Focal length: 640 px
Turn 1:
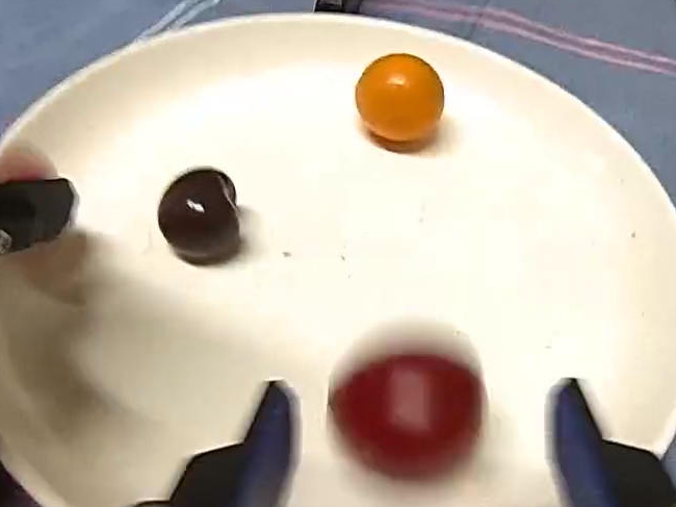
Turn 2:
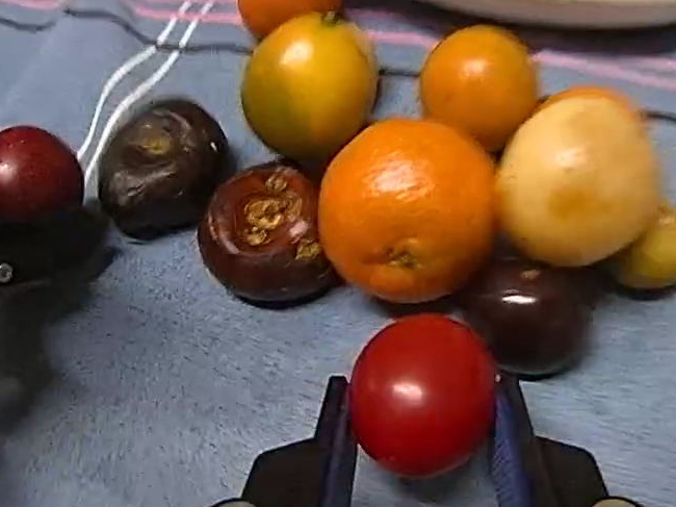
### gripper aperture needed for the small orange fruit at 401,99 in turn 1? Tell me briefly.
Looks like 1.4 inches.

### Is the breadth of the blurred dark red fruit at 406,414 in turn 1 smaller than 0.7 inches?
no

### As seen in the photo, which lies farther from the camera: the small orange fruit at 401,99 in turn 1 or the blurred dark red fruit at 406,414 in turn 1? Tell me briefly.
It would be the small orange fruit.

